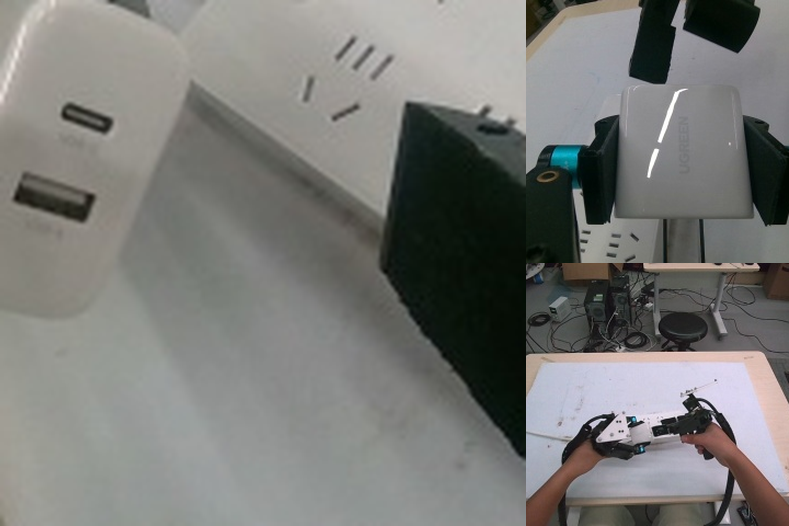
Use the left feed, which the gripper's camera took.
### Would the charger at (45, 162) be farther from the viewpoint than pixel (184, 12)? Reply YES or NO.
NO

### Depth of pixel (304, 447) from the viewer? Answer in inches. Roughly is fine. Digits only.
8

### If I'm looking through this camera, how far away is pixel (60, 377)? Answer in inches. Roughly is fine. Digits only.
10

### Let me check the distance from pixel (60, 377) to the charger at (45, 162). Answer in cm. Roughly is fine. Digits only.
16

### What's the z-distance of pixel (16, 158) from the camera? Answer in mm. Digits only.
109

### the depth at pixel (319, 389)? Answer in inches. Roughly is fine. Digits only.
9

